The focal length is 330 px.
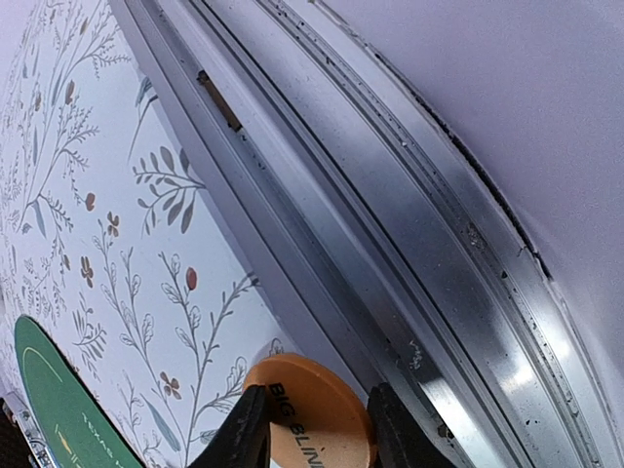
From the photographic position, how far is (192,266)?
0.352 feet

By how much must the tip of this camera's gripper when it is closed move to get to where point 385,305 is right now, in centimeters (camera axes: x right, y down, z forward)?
(2.0, -3.0, 0.4)

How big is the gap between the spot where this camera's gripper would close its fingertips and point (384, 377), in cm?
2.4

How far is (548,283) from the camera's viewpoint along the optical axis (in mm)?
99

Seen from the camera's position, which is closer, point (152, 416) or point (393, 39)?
point (393, 39)

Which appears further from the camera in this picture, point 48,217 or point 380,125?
point 48,217

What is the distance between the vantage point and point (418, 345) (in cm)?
9.4

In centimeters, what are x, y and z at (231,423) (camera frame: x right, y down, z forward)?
(-2.0, 4.6, 6.9)

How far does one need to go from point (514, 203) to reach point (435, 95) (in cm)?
4.8

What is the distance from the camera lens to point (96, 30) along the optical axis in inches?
5.17

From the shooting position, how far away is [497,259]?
0.108 metres

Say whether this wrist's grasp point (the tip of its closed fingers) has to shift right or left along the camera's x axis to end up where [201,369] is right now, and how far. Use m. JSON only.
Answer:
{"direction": "left", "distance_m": 0.044}

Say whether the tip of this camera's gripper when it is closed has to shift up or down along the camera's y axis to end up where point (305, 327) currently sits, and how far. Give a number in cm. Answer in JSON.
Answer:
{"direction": "up", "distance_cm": 2.3}

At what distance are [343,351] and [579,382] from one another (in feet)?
0.327

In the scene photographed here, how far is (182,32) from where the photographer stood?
4.81 inches

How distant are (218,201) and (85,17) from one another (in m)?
0.164

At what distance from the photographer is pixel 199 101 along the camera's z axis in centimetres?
12.3

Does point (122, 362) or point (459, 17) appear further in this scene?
point (122, 362)

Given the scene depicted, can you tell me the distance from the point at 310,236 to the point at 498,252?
0.068 meters

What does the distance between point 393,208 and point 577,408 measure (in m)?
0.118

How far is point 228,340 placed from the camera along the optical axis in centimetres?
10.4

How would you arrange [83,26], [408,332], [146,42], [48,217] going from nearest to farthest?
1. [408,332]
2. [146,42]
3. [83,26]
4. [48,217]

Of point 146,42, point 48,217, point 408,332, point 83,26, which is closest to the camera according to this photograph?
point 408,332

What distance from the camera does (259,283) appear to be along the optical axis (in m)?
0.097

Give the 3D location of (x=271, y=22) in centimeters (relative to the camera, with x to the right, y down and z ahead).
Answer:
(-2.0, -9.9, 13.5)

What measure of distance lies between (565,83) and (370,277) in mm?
99

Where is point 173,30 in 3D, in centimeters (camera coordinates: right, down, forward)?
(-6.4, -9.1, 12.2)
